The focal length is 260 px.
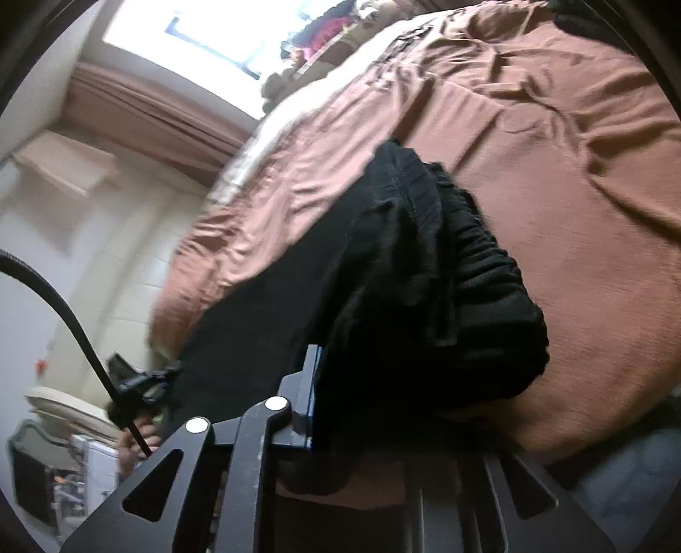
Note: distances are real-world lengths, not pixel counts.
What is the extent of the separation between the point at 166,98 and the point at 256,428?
71.74 inches

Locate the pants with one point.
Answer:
[425,272]

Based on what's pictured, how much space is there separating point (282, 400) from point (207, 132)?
170.9cm

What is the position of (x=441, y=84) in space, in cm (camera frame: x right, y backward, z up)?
(19.7, -36.6, 38.1)

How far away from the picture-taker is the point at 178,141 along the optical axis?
1.282m

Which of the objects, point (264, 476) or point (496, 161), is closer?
point (264, 476)

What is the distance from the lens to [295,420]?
0.246 ft

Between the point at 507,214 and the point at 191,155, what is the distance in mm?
1790

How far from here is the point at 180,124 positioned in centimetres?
119.0

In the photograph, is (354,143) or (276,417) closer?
(276,417)

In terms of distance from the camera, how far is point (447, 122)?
1.060ft

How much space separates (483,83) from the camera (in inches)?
11.17

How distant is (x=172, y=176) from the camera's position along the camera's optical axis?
60.66 inches

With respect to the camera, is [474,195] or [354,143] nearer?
[474,195]

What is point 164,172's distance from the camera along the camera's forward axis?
1497mm

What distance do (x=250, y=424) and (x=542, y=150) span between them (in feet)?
1.066

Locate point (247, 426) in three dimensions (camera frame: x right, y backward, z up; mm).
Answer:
(-27, -70, -42)

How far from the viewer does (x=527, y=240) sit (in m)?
0.182
